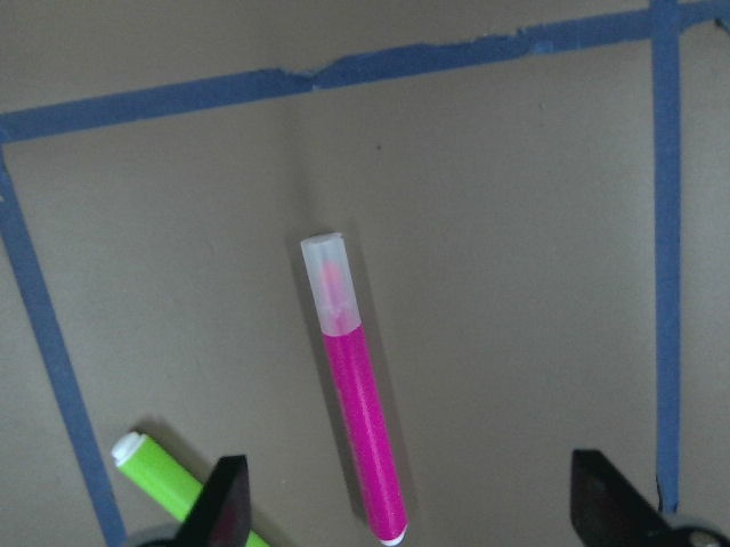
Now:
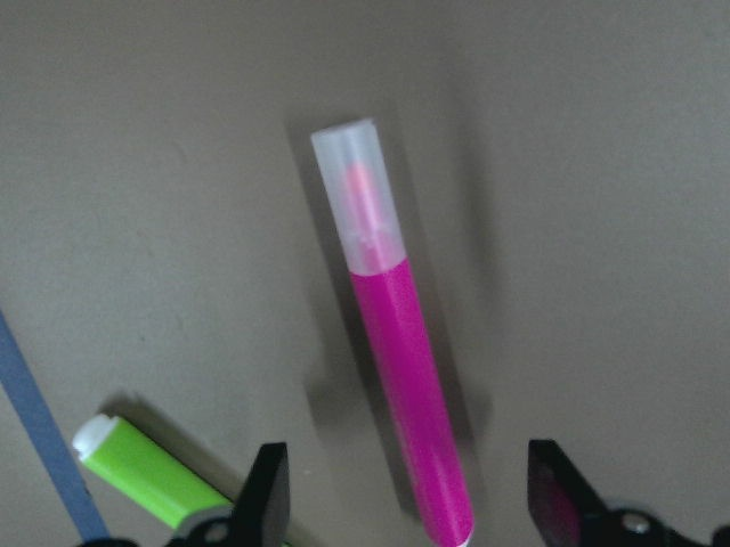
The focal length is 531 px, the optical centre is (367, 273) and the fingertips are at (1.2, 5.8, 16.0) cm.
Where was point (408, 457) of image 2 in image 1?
[358, 469]
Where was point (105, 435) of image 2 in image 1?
[135, 448]
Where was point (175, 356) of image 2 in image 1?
[192, 388]
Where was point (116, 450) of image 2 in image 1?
[143, 460]
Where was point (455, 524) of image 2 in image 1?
[393, 522]
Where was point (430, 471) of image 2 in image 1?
[375, 480]
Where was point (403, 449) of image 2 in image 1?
[357, 465]
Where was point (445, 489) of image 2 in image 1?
[385, 494]
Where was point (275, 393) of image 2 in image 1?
[263, 419]
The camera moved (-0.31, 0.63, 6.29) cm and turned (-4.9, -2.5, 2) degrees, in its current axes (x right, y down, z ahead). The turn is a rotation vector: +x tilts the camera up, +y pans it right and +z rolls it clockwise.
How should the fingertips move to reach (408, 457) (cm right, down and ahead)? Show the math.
Match in image 1: (358, 469)
Lens distortion: small
With the camera's turn undone = (358, 469) rotated by (4.9, 2.5, -2) degrees = (387, 419)
Disparity in y = 419 - 457 = -38 px
Pixels from centre = 419 - 273 = 146 px
Depth = (focal length · move down - pixels from centre · move ahead) / disparity = (531 · 0.63 - 146 · 6.29) / (-38) = (334.53 - 918.34) / (-38) = -583.81 / (-38) = 15.4 cm
Right of the camera = (x - centre x) · depth / focal length = (408 - 367) · 15.4 / 531 = 1.2 cm
Down from the camera = (y - centre y) · depth / focal length = (457 - 273) · 15.4 / 531 = 5.3 cm
From the fingertips = (right, down, depth) - fingertips = (1.2, 5.3, 15.4) - (1.2, 5.8, 16.0) = (0.0, -0.5, -0.6) cm
Between the fingers? yes
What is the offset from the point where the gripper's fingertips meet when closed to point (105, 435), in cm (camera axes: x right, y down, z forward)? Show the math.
Match in image 1: (135, 448)
Lens distortion: small
With the camera's turn undone = (135, 448) rotated by (4.9, 2.5, -2) degrees = (172, 404)
Disparity in x = 172 - 105 = 67 px
Pixels from centre = 172 - 367 = -195 px
Depth = (focal length · move right - pixels from centre · move ahead) / disparity = (531 · (-0.31) - (-195) · 6.29) / 67 = (-164.61 - (-1226.55)) / 67 = 1061.94 / 67 = 15.8 cm
Right of the camera = (x - centre x) · depth / focal length = (105 - 367) · 15.8 / 531 = -7.8 cm
Down from the camera = (y - centre y) · depth / focal length = (435 - 273) · 15.8 / 531 = 4.8 cm
From the fingertips = (right, down, depth) - fingertips = (-7.8, 4.8, 15.8) - (1.2, 5.8, 16.0) = (-9.0, -1.0, -0.2) cm
Between the fingers? no
